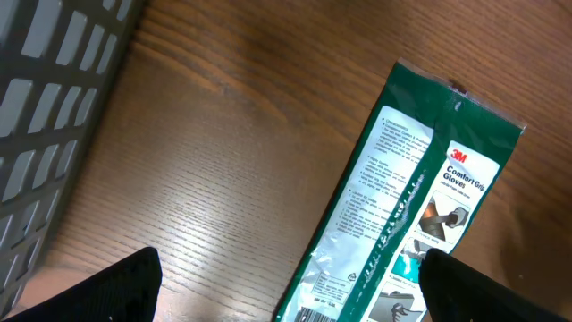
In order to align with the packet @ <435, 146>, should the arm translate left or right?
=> My answer: right.
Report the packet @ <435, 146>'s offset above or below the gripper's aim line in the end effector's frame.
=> Move 29 millimetres down.
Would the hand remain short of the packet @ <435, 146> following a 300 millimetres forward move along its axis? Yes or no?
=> No
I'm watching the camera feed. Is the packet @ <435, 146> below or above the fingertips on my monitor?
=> In the picture, the packet @ <435, 146> is above the fingertips.
